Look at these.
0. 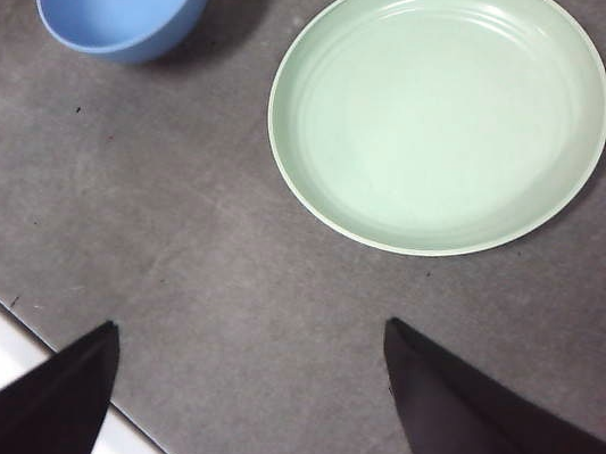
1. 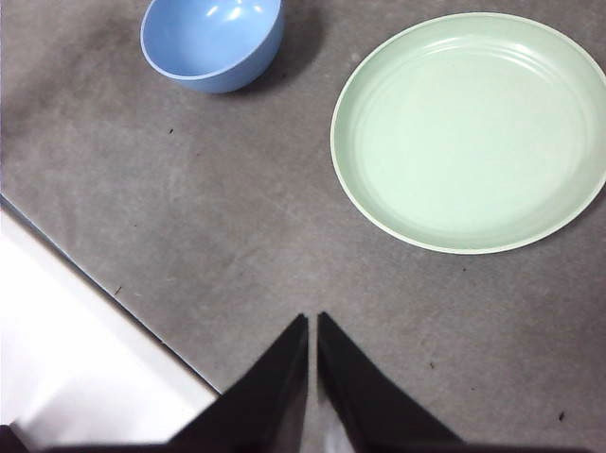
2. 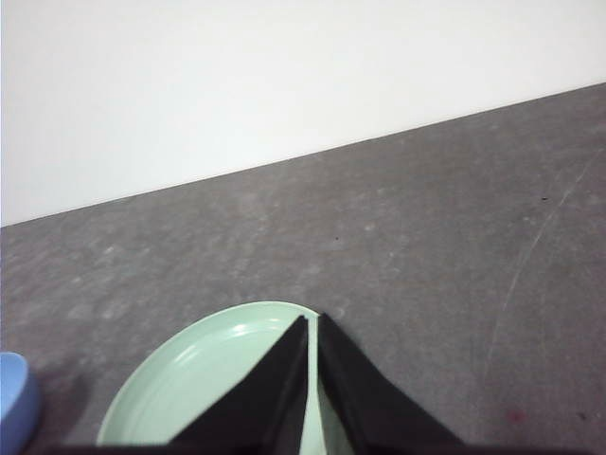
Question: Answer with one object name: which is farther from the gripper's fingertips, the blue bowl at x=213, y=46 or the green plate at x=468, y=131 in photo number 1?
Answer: The blue bowl.

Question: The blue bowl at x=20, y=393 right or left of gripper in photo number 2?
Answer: Left.

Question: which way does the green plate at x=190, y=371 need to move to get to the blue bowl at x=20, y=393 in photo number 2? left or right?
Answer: Left.

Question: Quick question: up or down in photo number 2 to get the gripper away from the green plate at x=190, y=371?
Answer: Up.

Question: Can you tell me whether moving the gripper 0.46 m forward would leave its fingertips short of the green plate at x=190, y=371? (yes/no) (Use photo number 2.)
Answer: No.

